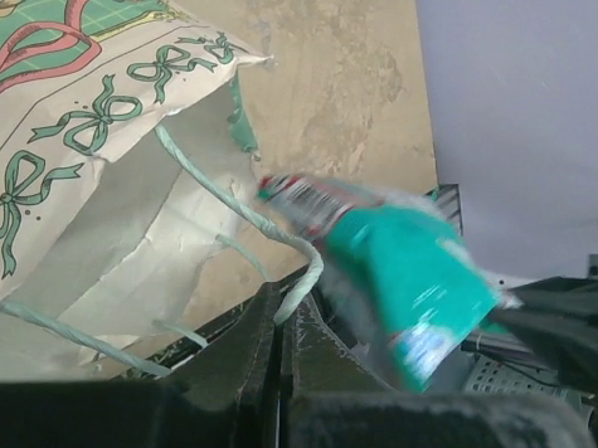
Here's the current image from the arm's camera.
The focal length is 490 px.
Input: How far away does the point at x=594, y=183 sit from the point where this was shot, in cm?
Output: Around 72.2 centimeters.
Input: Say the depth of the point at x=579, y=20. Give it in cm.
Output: Around 66.1 centimeters.
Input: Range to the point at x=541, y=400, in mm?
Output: Around 32 millimeters.
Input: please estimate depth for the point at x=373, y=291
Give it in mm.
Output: Around 188 millimeters.
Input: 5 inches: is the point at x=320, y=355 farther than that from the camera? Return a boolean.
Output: False
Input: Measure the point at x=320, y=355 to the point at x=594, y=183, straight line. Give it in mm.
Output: Around 779 millimeters.
